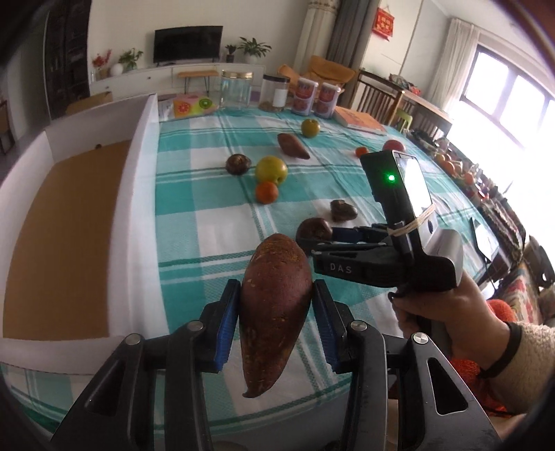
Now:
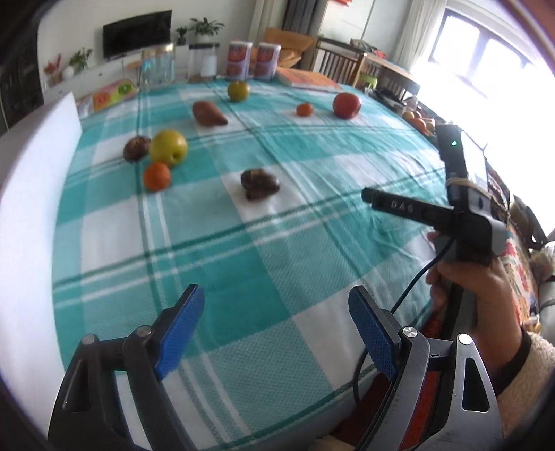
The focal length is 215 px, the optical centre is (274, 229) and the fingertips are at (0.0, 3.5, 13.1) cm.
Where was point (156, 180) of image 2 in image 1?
[270, 195]
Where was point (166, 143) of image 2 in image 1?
[275, 167]
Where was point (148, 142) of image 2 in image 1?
[249, 161]
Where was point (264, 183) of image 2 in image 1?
[349, 211]
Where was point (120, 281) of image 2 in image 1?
[241, 267]
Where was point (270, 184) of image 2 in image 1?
[352, 212]
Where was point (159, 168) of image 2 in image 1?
[271, 186]
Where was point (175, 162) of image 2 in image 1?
[277, 183]
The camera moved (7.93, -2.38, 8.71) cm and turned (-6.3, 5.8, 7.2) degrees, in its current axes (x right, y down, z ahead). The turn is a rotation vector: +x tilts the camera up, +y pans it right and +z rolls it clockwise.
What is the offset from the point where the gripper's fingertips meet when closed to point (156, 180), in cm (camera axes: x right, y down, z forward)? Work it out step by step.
Same point in image 1: (270, 195)
Lens distortion: too large to triangulate
Depth by eye ≈ 19.8 cm
Right of the camera ≈ -12.5 cm
Down from the camera ≈ -5.2 cm
From the fingertips = (right, down, depth) - fingertips = (-12.5, -5.2, 19.8) - (0.0, 3.5, 13.1) = (-12.5, -8.7, 6.7) cm
Would closing now pinch that exact spot? no
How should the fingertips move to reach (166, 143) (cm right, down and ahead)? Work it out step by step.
Same point in image 1: (275, 167)
Lens distortion: too large to triangulate
Depth by eye ≈ 20.8 cm
Right of the camera ≈ -12.3 cm
Down from the camera ≈ -9.8 cm
From the fingertips = (right, down, depth) - fingertips = (-12.3, -9.8, 20.8) - (0.0, 3.5, 13.1) = (-12.3, -13.3, 7.7) cm
Would closing now pinch that exact spot? no
